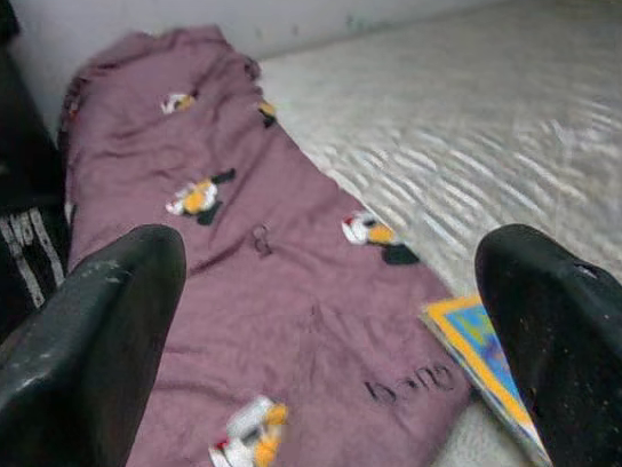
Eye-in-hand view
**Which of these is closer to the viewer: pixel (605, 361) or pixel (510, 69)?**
Pixel (605, 361)

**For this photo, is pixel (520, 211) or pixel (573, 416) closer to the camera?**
Pixel (573, 416)

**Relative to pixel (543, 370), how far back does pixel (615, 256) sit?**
47.3 centimeters

